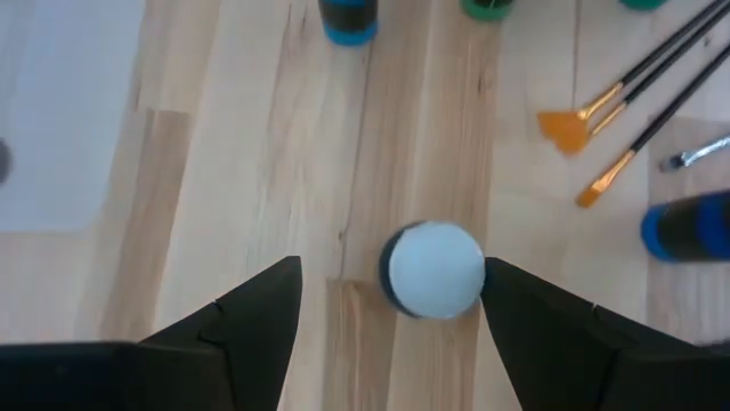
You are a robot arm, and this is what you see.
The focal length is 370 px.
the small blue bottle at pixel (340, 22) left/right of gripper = left
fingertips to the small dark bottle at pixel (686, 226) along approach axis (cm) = 6.5
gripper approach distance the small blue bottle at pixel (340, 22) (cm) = 13.1
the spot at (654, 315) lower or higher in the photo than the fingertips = lower
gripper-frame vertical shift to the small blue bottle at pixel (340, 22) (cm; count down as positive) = -8.3
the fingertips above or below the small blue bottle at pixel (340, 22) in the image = below
